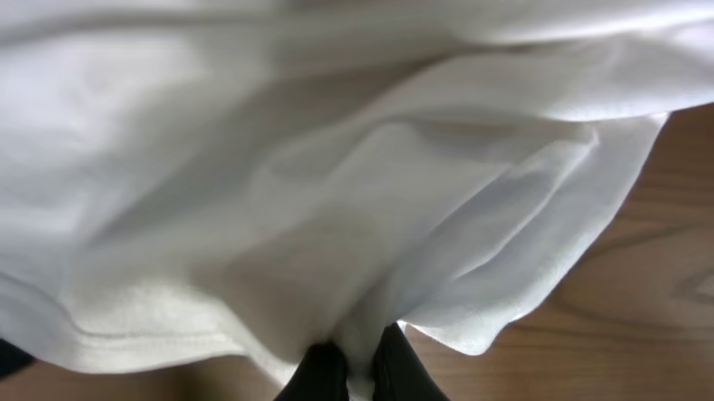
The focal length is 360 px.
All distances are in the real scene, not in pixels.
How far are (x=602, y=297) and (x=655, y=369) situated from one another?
0.087 meters

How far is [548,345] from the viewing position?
0.240 metres

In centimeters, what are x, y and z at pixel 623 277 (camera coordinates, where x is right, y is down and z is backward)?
(16.5, 4.8, -22.4)

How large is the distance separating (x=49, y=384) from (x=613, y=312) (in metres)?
0.354

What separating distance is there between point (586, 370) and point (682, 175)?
14.4cm

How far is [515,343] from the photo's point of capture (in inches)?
9.31

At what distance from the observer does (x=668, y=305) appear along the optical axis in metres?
0.236

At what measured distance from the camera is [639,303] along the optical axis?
233 mm

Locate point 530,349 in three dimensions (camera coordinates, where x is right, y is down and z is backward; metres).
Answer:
(0.114, 0.099, -0.239)

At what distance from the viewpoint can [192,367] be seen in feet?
0.714

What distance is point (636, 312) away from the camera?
0.236 meters

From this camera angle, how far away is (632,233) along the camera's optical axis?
0.213 meters

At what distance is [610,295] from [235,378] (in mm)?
243

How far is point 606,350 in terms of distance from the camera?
9.71 inches

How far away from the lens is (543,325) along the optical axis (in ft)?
0.764

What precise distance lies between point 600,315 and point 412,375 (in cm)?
23.3

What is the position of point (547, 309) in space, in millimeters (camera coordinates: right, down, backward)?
(119, 69, -228)
